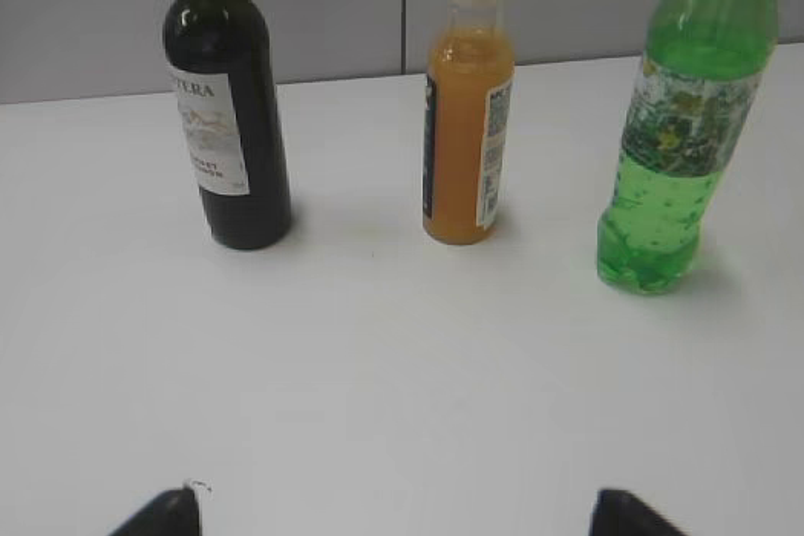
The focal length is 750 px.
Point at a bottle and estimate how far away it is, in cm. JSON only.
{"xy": [708, 46], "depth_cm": 34.4}
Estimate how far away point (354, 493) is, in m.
0.38
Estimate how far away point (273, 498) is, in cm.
38.3
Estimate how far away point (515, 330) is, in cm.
45.8
